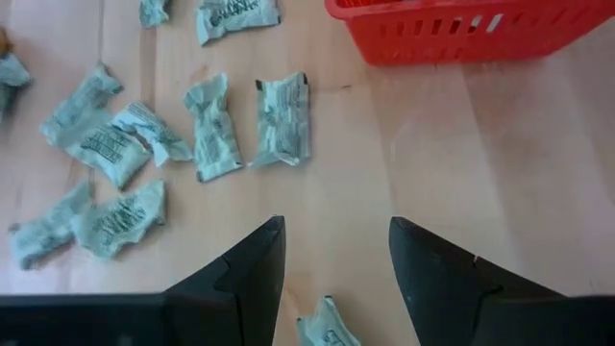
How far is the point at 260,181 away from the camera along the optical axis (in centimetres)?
16.6

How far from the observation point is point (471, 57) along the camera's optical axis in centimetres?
15.0

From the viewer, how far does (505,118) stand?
0.148 metres

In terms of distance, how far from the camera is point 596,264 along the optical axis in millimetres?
127

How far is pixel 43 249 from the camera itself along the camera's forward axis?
17.9 centimetres

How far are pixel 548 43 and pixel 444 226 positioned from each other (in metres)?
0.090

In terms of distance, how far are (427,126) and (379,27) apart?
5.6cm

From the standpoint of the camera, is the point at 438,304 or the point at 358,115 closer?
the point at 438,304

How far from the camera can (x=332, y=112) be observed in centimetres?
16.7

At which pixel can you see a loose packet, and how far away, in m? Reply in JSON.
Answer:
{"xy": [325, 326], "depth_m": 0.141}

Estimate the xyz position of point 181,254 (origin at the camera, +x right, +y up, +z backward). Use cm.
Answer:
(-6.9, -4.2, -16.6)

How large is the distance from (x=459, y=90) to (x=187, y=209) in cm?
15.6

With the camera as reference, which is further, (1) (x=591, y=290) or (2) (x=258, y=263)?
(1) (x=591, y=290)

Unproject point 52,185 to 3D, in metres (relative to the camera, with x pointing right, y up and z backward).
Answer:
(-0.162, -0.007, -0.194)

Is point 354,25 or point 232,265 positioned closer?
point 232,265

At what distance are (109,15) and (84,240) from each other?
0.159 m

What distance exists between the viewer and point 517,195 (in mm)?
139

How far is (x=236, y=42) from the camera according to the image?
0.627ft
